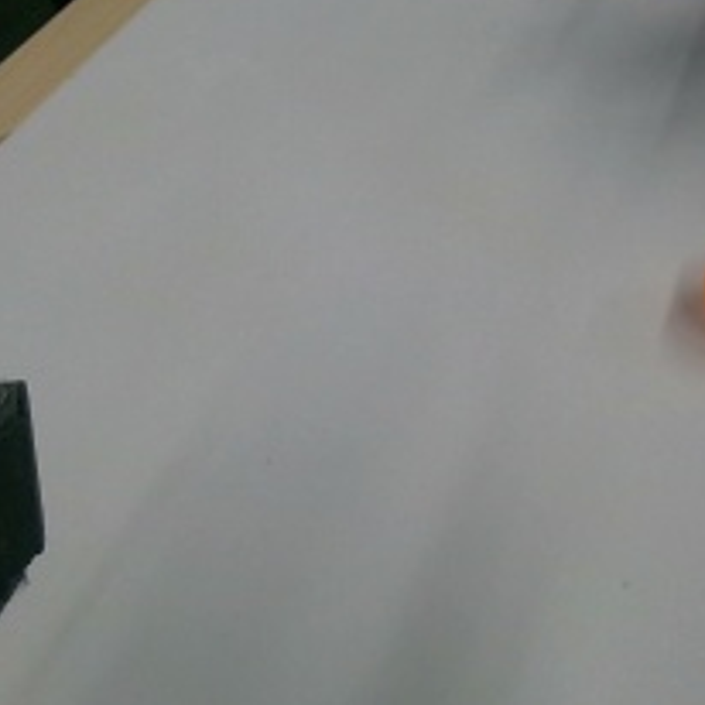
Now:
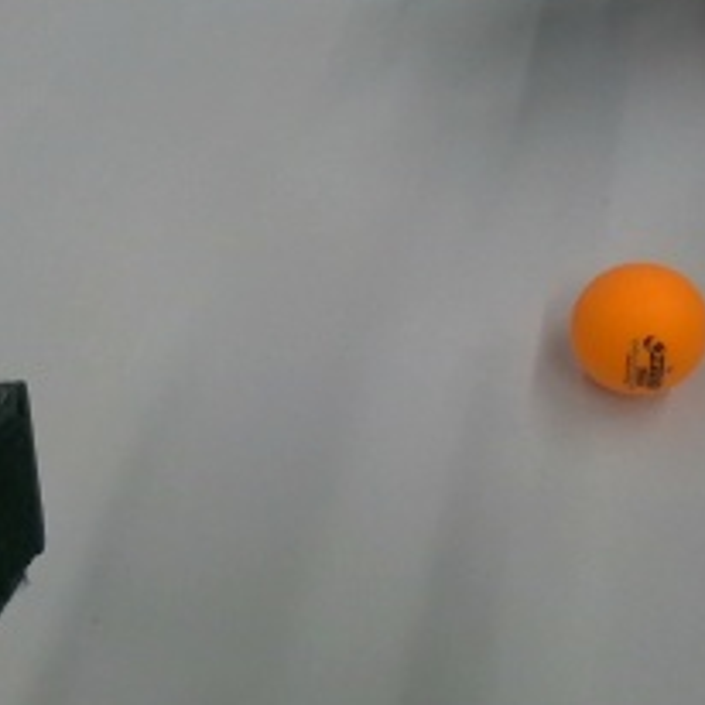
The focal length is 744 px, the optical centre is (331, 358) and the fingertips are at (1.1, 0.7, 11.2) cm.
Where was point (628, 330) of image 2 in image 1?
out of view
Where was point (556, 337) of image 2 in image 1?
[688, 289]
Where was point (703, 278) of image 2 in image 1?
out of view
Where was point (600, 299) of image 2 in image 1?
out of view
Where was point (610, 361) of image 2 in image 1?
out of view
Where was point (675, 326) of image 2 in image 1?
out of view
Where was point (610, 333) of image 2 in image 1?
out of view
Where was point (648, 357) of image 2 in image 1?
out of view
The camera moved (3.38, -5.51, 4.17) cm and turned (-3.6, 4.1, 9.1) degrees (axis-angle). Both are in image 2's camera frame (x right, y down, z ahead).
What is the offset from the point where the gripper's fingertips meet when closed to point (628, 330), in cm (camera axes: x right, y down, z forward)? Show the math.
Match in image 1: out of view, so can't triangulate
Depth by eye ≈ 21.1 cm
Right of the camera = (x - centre x) · depth / focal length = (628 - 331) · 21.1 / 744 = 8.4 cm
Down from the camera = (y - centre y) · depth / focal length = (330 - 358) · 21.1 / 744 = -0.8 cm
From the fingertips = (right, down, depth) - fingertips = (8.4, -0.8, 21.1) - (1.1, 0.7, 11.2) = (7.3, -1.5, 9.9) cm
Is that point where the fingertips would close? no
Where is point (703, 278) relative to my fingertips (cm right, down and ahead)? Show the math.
Match in image 1: out of view, so can't triangulate
Depth by eye ≈ 25.3 cm
Right of the camera = (x - centre x) · depth / focal length = (703 - 331) · 25.3 / 744 = 12.7 cm
Down from the camera = (y - centre y) · depth / focal length = (278 - 358) · 25.3 / 744 = -2.7 cm
From the fingertips = (right, down, depth) - fingertips = (12.7, -2.7, 25.3) - (1.1, 0.7, 11.2) = (11.6, -3.4, 14.1) cm
Is that point where the fingertips would close? no
